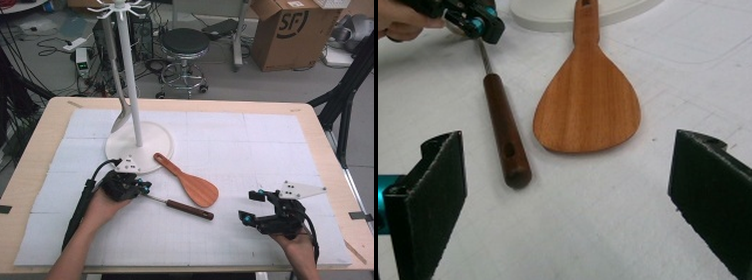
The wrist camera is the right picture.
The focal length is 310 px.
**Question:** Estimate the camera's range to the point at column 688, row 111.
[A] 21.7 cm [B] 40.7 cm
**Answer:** [A]

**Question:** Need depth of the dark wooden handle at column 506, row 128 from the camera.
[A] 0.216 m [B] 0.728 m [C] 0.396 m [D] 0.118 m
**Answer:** [A]

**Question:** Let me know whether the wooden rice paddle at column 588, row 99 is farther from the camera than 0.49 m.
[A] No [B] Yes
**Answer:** [A]

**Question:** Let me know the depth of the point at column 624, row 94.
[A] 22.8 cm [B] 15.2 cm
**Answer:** [A]

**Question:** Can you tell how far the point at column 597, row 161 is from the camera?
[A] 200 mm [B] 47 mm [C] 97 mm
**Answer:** [A]

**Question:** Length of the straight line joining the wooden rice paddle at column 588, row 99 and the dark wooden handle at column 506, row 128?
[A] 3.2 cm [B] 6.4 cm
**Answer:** [B]

